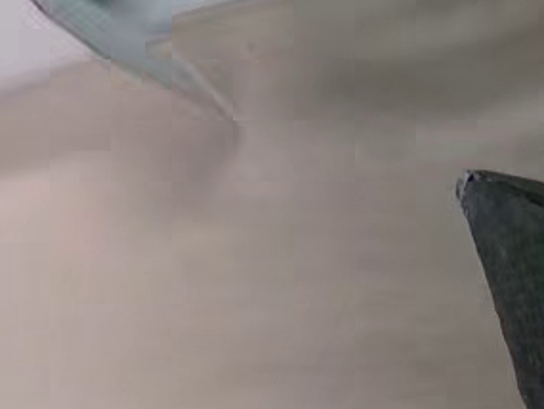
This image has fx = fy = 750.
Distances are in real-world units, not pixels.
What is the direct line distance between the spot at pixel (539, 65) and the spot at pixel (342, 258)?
51 mm
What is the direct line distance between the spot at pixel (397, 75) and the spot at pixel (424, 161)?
21 mm
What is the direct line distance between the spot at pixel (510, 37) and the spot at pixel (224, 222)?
75 mm
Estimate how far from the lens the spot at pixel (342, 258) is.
154 mm
